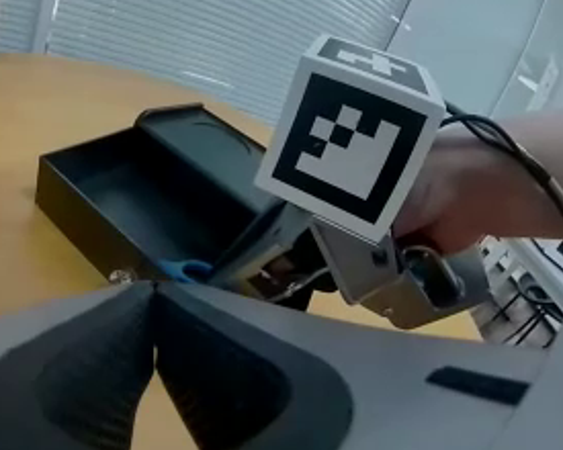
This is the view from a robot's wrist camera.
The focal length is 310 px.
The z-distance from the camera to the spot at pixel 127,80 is 20.9 in.
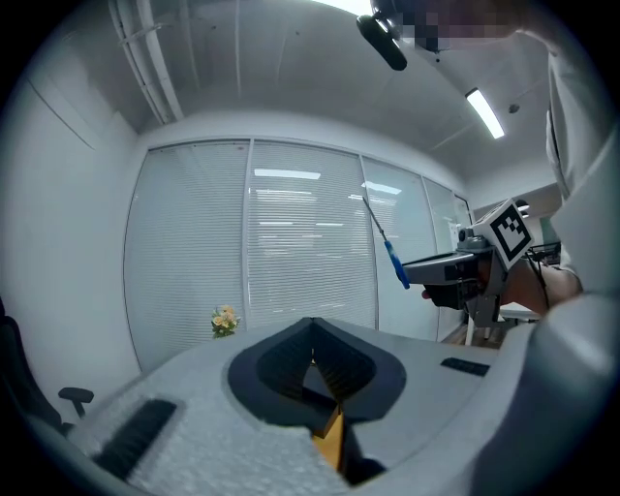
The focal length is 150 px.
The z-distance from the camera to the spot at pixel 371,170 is 54.3 in.
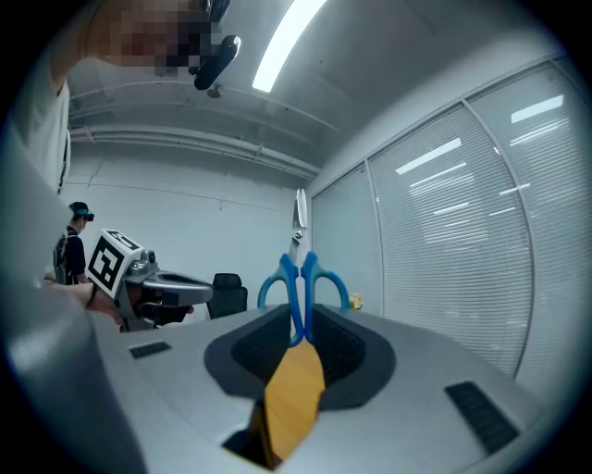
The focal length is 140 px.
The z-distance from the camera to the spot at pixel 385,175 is 43.2 in.
